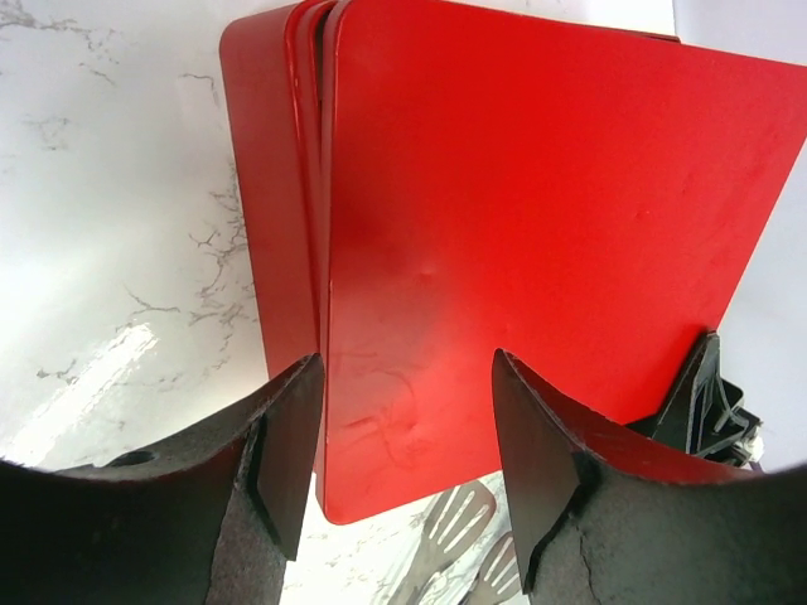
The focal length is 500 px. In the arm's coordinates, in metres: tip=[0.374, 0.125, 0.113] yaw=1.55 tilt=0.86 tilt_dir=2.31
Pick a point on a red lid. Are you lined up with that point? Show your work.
Red lid: at (530, 214)
Where the gripper would land if lowered vertically: (359, 342)
Gap right in the image ≈ 0.062 m
Gap up in the image ≈ 0.038 m
Image right, in the arm's axes = (cos(yaw), sin(yaw)) = (cos(1.55), sin(1.55)) = (0.021, 1.000)
Image up, in the arm's axes = (-sin(yaw), cos(yaw)) = (-1.000, 0.021)
Move = gap right × image right + gap up × image up = 0.062 × (0.021, 1.000) + 0.038 × (-1.000, 0.021) = (-0.037, 0.063) m
Goal = tip + move = (0.374, 0.125) + (-0.037, 0.063) = (0.337, 0.188) m
Length of the move = √((-0.037)² + 0.063²) = 0.073 m
Lined up (within 0.02 m)? 0.073 ≥ 0.02, so no
